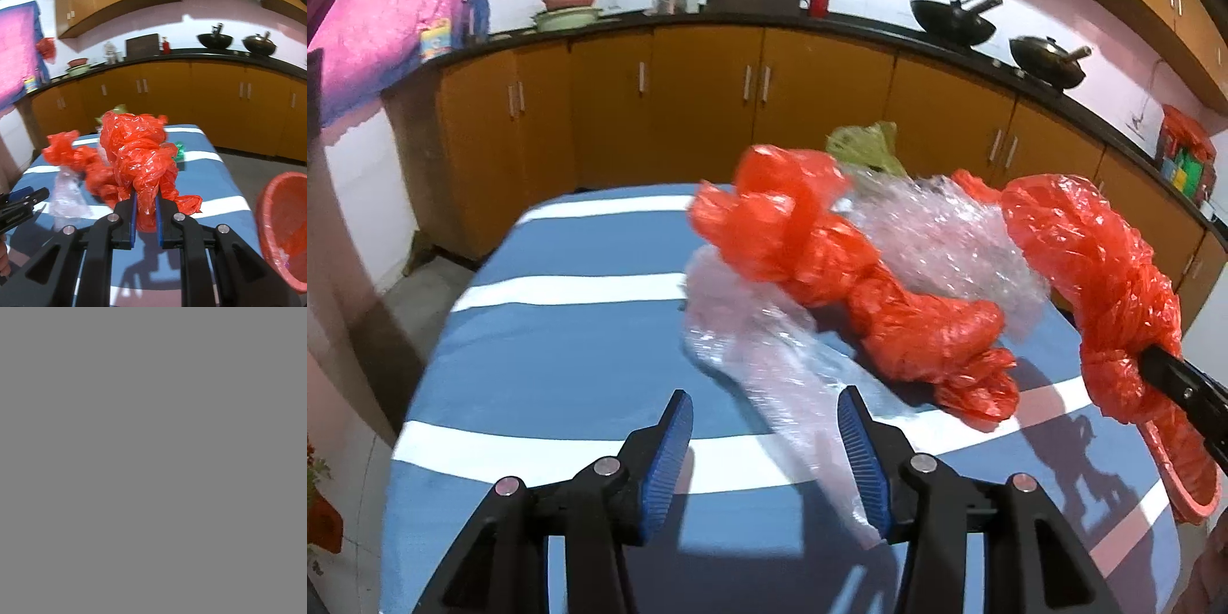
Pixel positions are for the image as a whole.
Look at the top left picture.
The blue striped table near <215, 189> has a depth from the camera of 23 centimeters.
The crumpled red plastic bag near <137, 160> has a depth from the camera of 11 centimeters.
The spot at pixel <190, 97> has a depth from the camera of 97 centimeters.
The spot at pixel <32, 227> has a depth from the camera of 18 centimeters.
The spot at pixel <110, 39> has a depth from the camera of 139 centimeters.
